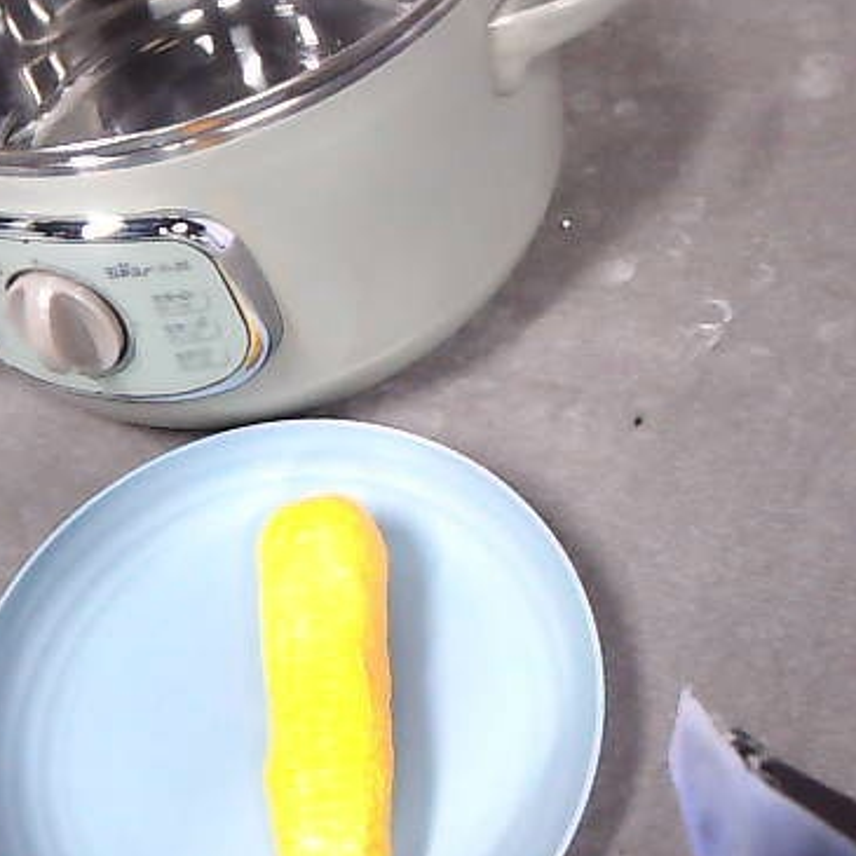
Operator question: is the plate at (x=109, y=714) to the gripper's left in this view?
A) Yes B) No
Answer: A
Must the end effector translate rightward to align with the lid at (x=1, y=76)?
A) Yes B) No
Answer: B
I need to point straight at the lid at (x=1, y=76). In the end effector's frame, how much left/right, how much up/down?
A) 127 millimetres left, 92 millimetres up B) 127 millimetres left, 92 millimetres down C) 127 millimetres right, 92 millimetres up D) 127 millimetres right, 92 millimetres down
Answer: A
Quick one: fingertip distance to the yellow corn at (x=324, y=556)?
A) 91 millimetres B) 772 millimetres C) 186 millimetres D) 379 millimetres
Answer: C
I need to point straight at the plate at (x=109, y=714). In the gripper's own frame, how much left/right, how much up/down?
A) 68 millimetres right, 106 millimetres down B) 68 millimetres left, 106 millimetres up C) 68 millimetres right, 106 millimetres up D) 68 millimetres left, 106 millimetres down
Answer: D
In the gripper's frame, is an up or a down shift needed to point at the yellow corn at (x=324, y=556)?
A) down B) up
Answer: A
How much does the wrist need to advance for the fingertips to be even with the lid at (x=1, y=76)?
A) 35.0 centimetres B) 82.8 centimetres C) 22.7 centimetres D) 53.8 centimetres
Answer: A
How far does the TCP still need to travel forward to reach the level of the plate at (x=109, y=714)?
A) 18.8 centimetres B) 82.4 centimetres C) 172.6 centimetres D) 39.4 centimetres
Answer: A
